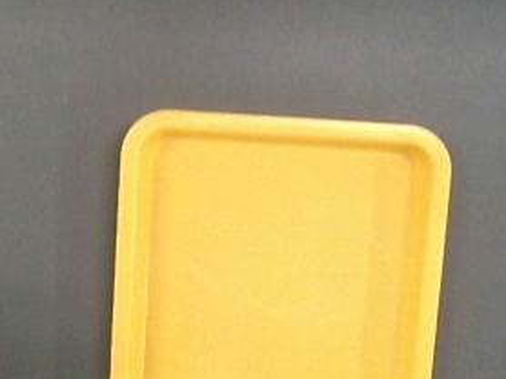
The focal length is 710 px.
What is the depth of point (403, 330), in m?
0.605
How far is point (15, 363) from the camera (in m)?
0.604
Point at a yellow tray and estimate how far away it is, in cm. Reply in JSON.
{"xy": [279, 256], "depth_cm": 59.8}
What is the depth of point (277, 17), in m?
0.582
